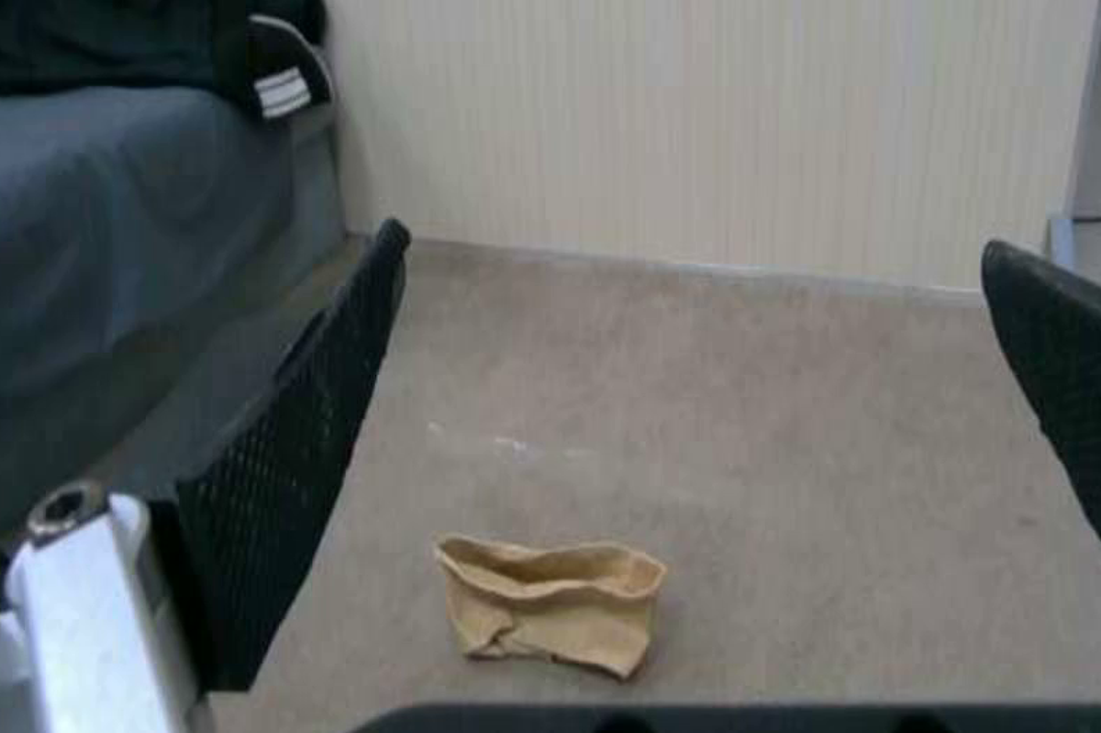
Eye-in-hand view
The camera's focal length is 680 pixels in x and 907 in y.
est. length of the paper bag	18.7 centimeters.
